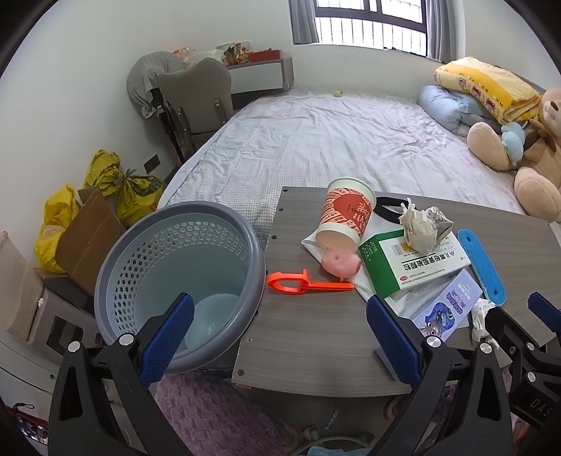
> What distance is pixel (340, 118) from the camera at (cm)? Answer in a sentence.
Looking through the camera, pixel (340, 118) is about 86.0 cm away.
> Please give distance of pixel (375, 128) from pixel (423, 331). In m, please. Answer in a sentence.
Pixel (423, 331) lies at a distance from pixel (375, 128) of about 0.855 m.
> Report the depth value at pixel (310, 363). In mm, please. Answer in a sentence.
In camera coordinates, pixel (310, 363) has a depth of 186 mm.
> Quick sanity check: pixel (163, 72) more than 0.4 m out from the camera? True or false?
True
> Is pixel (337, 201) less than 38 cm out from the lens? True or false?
True
